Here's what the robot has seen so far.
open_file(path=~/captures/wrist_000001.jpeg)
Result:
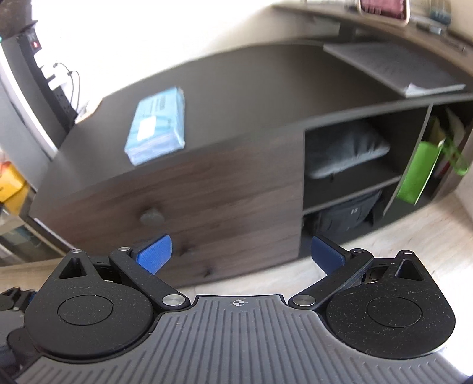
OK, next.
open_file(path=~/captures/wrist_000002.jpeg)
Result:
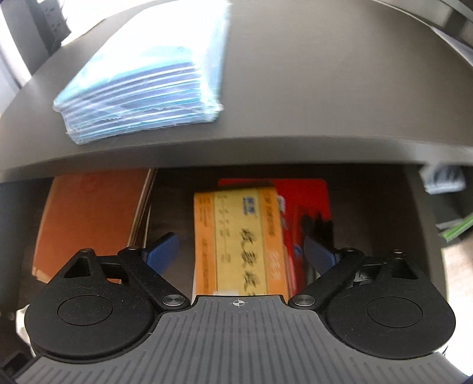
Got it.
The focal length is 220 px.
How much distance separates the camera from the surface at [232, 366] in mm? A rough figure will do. 36 millimeters
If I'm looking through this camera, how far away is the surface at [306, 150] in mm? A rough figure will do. 102 millimeters
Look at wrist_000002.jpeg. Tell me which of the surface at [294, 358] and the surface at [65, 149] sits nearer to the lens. the surface at [294, 358]
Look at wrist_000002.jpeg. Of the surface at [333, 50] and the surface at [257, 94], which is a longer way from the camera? the surface at [333, 50]
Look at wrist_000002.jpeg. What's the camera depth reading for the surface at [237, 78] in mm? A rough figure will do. 123 millimeters
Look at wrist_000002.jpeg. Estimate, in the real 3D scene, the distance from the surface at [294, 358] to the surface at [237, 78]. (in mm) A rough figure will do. 138 millimeters
